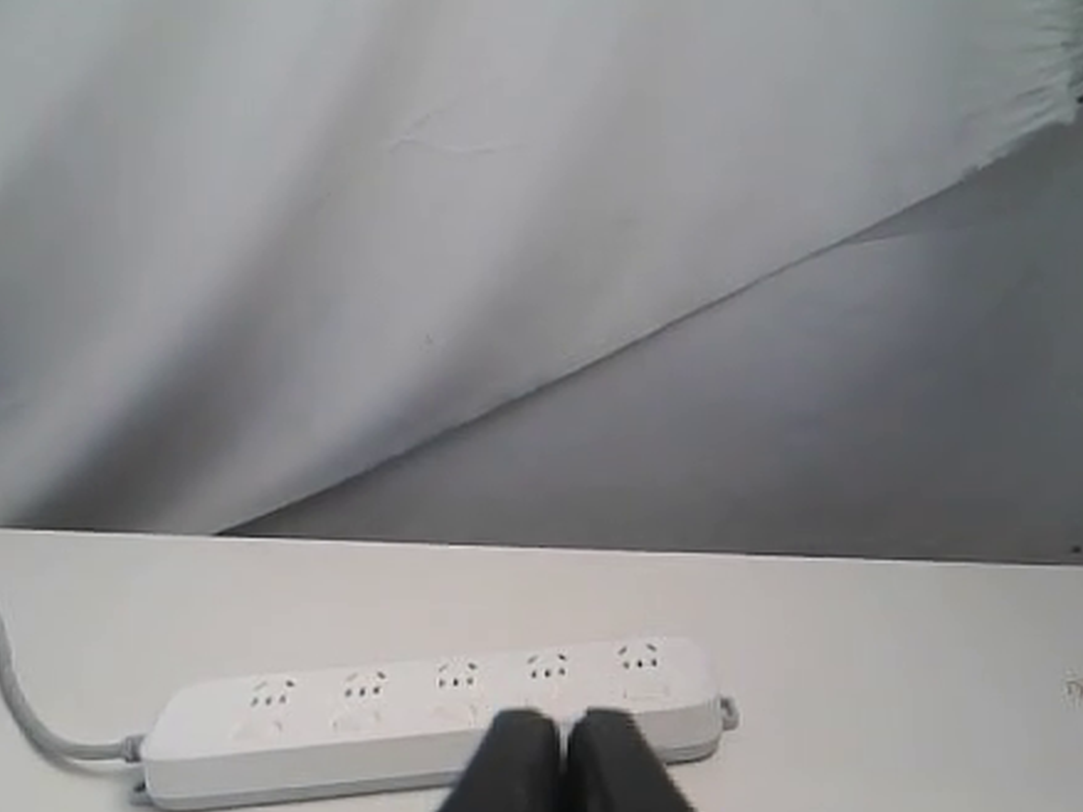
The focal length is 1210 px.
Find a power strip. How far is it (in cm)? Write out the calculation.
Pixel: (420, 714)
Edge pixels: (142, 751), (722, 694)
Span in pixels = sqrt((722 - 142)^2 + (751 - 694)^2) = 583 px
Real span: about 24.6 cm
Distance = focal length * real span / span in pixels = 1210 * 24.6 / 583 = 51.1 cm
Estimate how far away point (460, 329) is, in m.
0.962
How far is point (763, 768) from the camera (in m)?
0.512
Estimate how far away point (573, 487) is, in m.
0.997
